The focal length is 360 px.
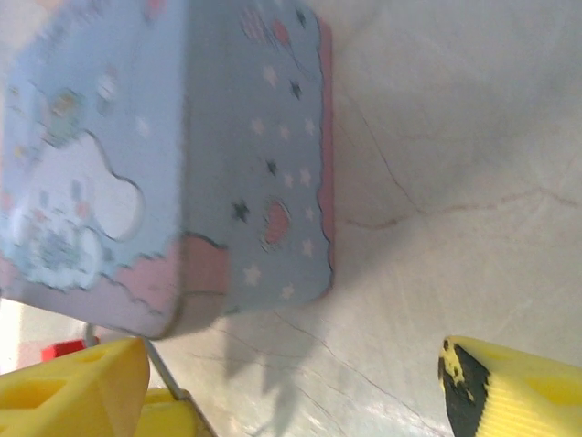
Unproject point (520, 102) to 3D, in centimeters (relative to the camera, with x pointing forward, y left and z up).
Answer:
(10.9, -7.0, 3.5)

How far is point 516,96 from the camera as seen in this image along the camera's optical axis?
0.361 feet

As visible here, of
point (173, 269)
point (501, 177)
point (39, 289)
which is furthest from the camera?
point (39, 289)

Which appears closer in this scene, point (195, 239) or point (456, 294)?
point (195, 239)

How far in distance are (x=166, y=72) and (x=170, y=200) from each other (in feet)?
0.12

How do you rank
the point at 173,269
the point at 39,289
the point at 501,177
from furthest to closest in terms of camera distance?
1. the point at 39,289
2. the point at 501,177
3. the point at 173,269

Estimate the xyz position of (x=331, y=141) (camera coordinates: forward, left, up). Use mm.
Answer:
(149, -17, 32)

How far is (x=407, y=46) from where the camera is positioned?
13.3 cm

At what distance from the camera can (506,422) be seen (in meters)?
0.07

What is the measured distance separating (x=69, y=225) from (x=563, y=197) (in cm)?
16.1

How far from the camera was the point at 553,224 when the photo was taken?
0.10 m

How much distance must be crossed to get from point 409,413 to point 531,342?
4.7 centimetres

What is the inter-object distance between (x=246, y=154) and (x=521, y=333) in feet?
0.32

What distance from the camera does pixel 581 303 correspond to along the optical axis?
0.10 meters

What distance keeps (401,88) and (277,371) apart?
0.13 m

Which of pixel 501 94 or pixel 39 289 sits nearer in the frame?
pixel 501 94

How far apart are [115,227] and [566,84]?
0.453 ft

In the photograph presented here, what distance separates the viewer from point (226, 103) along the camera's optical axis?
0.10 metres

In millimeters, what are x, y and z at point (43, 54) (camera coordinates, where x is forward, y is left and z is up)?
(160, 112, 74)

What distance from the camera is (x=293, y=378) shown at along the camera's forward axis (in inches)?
6.09

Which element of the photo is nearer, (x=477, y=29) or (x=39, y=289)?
(x=477, y=29)

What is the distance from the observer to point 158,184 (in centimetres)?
9.6

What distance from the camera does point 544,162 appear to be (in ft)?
0.34
